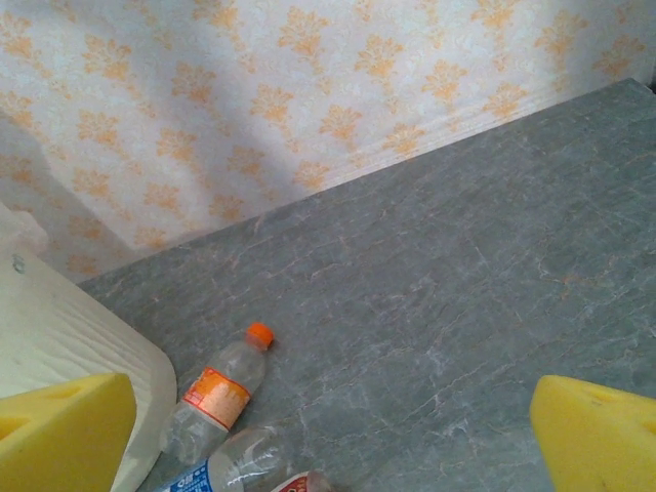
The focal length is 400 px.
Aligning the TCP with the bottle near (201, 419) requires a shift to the left.
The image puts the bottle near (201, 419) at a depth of 39.2 centimetres.
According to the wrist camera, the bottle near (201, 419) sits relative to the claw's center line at 25.6 centimetres down.
